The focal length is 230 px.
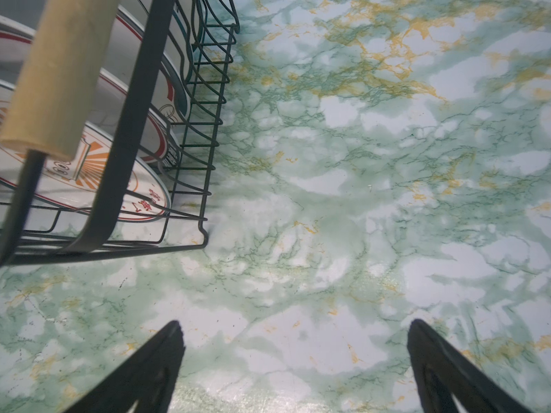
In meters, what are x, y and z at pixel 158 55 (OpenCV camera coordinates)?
(-0.067, -0.082, 0.138)

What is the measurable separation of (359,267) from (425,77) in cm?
22.7

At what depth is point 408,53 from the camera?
27.3 cm

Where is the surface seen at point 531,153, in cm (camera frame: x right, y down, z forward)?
(27.3, -5.3, 22.3)

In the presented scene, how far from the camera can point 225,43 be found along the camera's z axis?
320mm

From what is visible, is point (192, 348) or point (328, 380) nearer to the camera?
point (328, 380)

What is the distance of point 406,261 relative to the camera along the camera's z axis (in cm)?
22.6

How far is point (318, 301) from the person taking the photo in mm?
234

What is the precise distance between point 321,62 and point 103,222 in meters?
0.29

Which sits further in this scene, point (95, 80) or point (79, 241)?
point (79, 241)

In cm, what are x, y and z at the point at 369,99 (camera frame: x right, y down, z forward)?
(11.4, -12.2, 27.0)

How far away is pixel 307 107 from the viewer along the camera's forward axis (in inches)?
11.12

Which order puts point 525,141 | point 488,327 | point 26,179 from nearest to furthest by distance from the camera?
point 26,179 → point 488,327 → point 525,141

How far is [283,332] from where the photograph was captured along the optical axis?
0.23 m

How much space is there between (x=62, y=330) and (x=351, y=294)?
31.9cm

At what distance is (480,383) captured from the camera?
2.08 inches

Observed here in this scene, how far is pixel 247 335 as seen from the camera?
0.24m

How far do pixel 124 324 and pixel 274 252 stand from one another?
0.18 m

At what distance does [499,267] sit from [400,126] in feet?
0.55

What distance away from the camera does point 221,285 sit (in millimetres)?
257

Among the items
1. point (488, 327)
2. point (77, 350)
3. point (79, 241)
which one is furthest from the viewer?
point (77, 350)

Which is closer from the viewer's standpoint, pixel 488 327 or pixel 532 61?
pixel 488 327

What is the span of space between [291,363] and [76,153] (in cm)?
23.0
